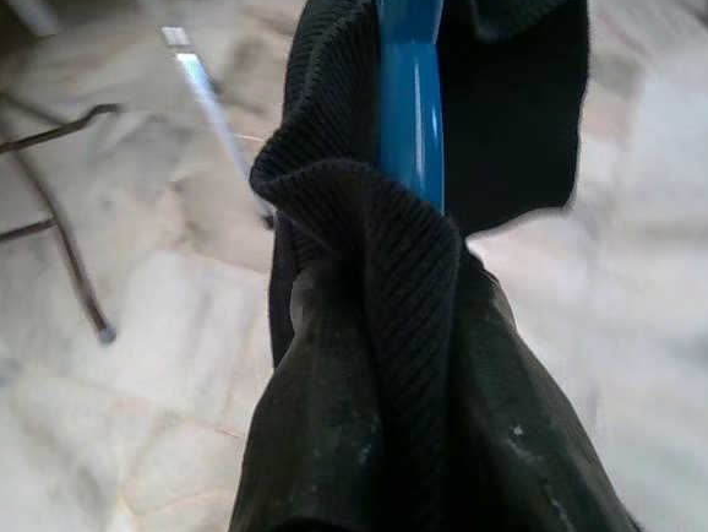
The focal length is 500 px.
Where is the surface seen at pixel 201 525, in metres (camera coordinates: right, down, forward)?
(-0.229, 0.390, 0.750)

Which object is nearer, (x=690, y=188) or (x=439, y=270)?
(x=439, y=270)

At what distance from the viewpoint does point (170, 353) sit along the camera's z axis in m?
0.878

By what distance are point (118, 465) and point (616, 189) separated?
99.9 cm

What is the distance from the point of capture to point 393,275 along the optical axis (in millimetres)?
60

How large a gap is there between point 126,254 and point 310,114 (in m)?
1.005

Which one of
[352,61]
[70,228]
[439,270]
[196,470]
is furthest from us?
[70,228]

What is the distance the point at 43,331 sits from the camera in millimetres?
929

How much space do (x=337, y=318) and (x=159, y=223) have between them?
1.026 m

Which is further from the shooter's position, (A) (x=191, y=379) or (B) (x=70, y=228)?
(B) (x=70, y=228)

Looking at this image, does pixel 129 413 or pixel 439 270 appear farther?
pixel 129 413

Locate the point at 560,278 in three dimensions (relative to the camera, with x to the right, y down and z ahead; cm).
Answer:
(36.1, 2.3, 86.8)

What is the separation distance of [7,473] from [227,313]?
0.437 metres

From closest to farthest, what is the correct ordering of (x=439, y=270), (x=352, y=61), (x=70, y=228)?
(x=439, y=270) → (x=352, y=61) → (x=70, y=228)

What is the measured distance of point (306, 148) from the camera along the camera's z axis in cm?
8.1

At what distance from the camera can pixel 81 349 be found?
2.962 feet

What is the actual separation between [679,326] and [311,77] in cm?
91.7

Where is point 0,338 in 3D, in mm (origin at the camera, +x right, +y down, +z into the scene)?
(-664, 137, 934)

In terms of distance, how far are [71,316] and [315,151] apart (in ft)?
3.305

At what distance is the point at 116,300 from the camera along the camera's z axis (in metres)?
0.939

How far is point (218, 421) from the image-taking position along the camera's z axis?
2.682 ft

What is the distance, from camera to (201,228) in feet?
3.256

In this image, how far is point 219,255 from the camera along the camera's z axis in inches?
37.72
